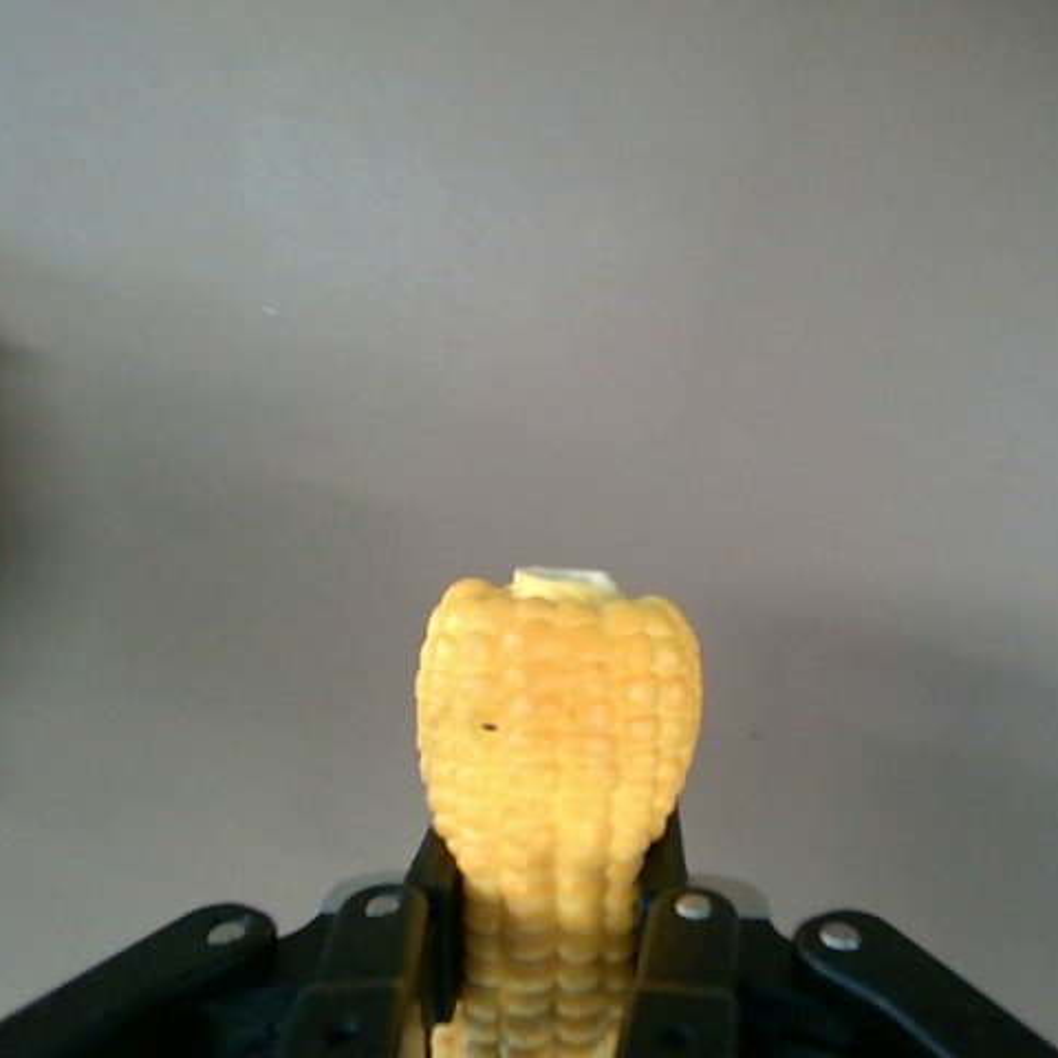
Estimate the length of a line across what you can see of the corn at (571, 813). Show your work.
Actual size ≈ 3.7 cm
Endpoints: (433, 813), (671, 813)
Size in the image = 671 - 433 = 238 px
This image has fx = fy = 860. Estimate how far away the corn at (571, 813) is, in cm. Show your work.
Distance from the camera = focal length * actual size / size in the image = 860 * 3.7 / 238 = 13.4 cm
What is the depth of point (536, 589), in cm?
13.8
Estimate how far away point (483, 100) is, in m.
0.340
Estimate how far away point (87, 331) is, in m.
0.373
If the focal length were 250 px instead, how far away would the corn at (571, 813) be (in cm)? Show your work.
Distance from the camera = focal length * actual size / size in the image = 250 * 3.7 / 238 = 3.9 cm
